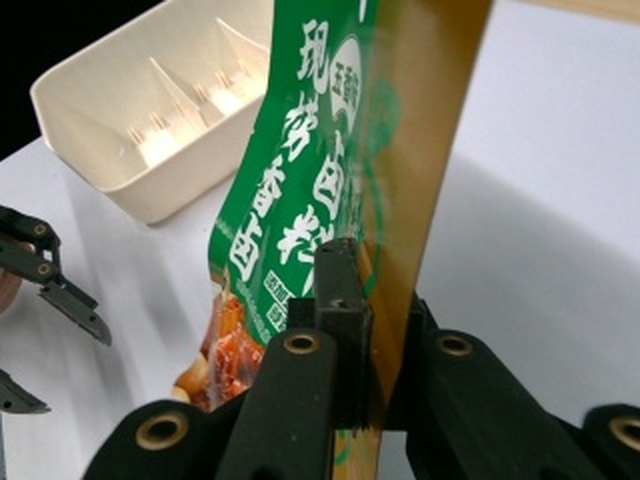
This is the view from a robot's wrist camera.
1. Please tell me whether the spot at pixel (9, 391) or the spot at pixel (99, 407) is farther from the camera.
The spot at pixel (99, 407)
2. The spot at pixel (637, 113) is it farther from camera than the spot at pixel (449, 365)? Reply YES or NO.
YES
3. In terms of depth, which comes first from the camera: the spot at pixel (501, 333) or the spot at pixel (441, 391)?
The spot at pixel (441, 391)
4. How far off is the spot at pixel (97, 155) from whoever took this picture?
370 millimetres
